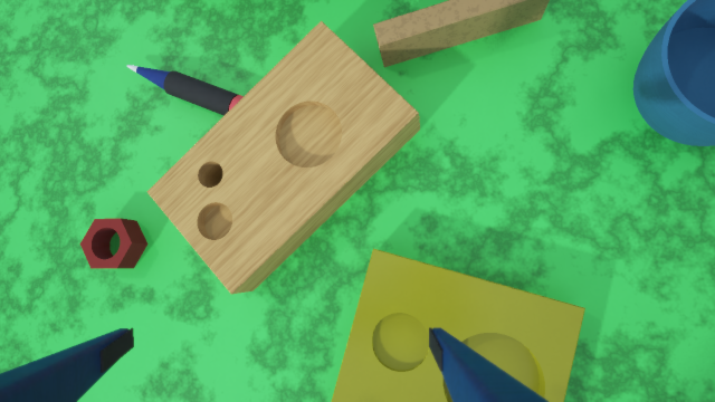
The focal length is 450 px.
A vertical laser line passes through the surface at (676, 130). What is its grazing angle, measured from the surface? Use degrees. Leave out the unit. 7
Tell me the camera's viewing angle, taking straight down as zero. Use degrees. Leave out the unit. 12
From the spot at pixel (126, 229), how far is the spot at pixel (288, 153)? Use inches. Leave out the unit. 5
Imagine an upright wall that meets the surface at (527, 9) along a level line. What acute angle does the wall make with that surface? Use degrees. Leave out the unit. 0
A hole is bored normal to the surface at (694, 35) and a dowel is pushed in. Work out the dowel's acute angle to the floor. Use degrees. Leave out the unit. 89
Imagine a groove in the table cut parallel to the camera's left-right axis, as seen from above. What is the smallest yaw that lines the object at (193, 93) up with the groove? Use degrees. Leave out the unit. 23
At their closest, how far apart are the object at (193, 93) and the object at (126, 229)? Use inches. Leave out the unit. 3
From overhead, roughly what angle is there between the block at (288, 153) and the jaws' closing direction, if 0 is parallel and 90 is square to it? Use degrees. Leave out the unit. 43
